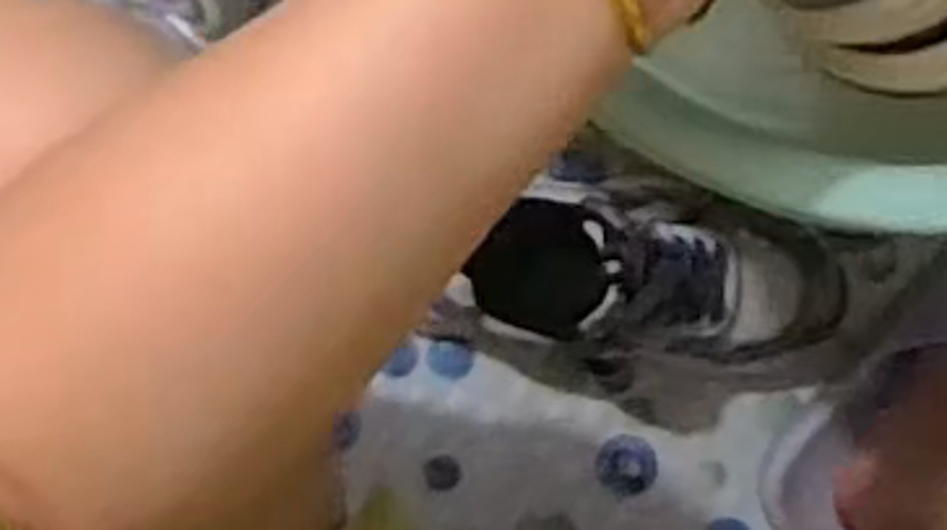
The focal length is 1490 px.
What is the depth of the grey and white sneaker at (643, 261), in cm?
75.3
